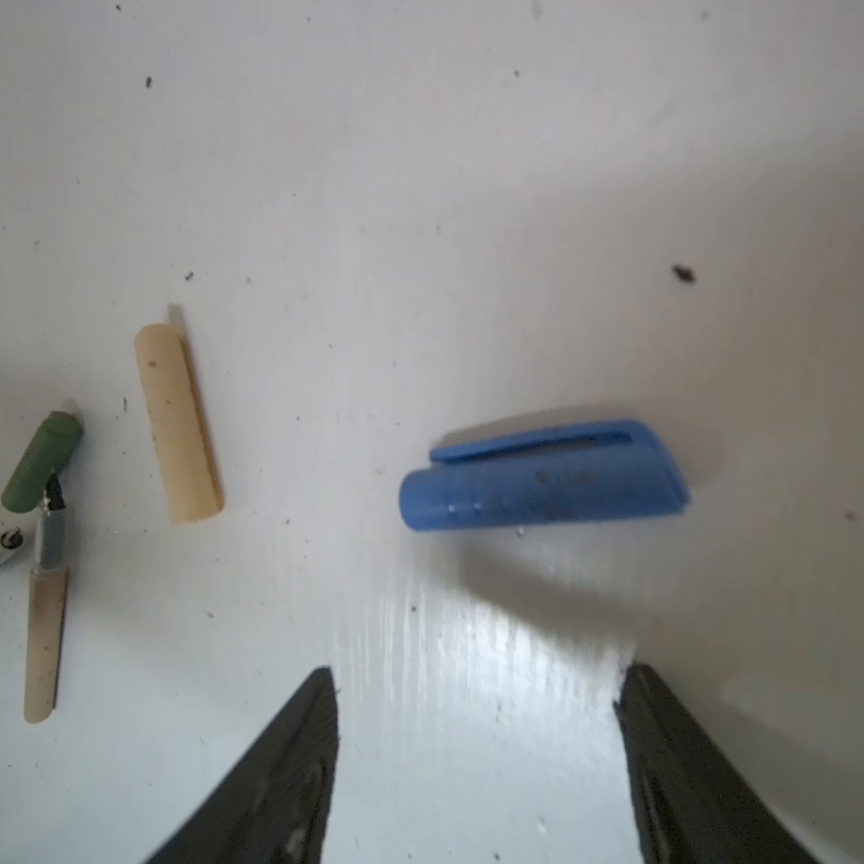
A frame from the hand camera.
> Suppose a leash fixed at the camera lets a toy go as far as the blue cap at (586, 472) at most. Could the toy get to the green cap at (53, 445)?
no
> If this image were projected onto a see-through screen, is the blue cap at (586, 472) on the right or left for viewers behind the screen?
left
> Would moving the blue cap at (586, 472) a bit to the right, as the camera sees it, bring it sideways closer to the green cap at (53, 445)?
no
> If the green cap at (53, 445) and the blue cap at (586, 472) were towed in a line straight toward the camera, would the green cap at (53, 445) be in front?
no
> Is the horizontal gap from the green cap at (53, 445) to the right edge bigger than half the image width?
yes
